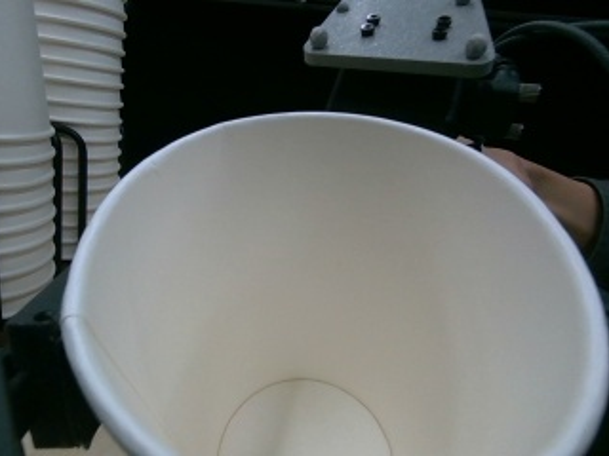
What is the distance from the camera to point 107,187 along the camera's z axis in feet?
1.132

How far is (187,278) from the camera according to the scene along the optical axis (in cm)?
10.1

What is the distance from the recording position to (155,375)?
90 millimetres

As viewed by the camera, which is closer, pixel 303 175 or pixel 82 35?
pixel 303 175

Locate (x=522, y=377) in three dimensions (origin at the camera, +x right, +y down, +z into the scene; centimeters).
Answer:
(3.9, 2.7, 7.7)

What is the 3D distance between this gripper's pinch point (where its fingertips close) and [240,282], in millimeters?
24

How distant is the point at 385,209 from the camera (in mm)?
113

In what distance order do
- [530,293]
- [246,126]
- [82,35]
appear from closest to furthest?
1. [530,293]
2. [246,126]
3. [82,35]

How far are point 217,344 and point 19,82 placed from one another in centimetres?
21.0

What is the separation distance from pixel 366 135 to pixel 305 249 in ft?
0.139

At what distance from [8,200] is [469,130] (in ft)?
0.822

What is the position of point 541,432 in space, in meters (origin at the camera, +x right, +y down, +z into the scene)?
(0.035, 0.030, 0.063)

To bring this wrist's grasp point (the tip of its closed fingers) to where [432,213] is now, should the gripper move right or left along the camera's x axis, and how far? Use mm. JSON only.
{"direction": "right", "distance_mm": 30}

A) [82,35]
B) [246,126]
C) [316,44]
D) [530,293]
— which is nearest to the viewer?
[530,293]

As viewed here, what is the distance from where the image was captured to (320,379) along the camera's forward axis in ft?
0.527

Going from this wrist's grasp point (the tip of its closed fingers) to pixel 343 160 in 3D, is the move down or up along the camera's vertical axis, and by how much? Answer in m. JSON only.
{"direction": "up", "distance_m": 0.025}

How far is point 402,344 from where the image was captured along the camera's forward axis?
0.404 feet

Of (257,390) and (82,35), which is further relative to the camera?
(82,35)

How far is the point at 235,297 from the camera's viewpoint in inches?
4.95

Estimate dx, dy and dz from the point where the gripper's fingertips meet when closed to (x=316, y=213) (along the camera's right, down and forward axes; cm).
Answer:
(0.3, -1.2, 0.9)

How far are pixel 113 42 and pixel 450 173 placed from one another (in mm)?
309

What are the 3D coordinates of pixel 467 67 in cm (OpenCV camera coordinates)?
(5.0, -5.0, 13.2)

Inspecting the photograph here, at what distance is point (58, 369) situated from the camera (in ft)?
0.218

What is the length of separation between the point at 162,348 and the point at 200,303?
0.019 metres

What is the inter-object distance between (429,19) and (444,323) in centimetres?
10.5

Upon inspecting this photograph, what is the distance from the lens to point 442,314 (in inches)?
4.04
